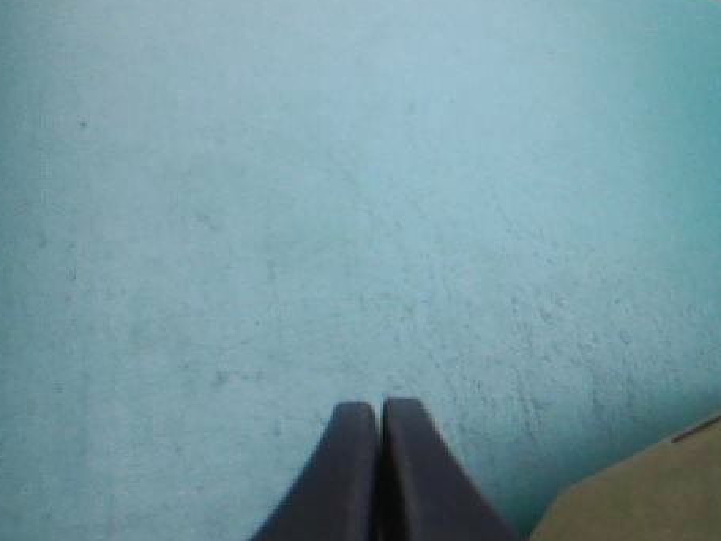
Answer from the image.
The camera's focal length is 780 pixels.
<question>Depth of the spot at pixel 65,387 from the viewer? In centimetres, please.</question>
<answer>Approx. 32.5 cm.</answer>
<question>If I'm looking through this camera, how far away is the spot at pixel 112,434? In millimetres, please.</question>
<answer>Approx. 325 mm.</answer>
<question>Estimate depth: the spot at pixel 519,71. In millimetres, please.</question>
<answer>Approx. 537 mm.</answer>
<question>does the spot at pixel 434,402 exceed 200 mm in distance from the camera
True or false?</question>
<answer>True.</answer>
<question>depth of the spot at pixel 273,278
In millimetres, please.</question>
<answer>Approx. 387 mm.</answer>
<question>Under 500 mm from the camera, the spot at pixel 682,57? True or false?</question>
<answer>False.</answer>
